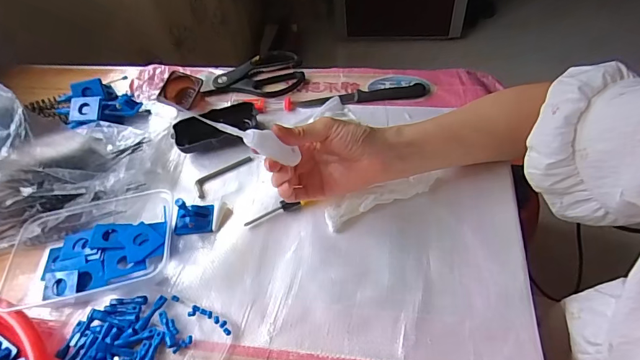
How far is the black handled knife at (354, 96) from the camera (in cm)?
55.7
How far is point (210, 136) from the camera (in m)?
0.507
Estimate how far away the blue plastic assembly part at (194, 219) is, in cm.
44.2
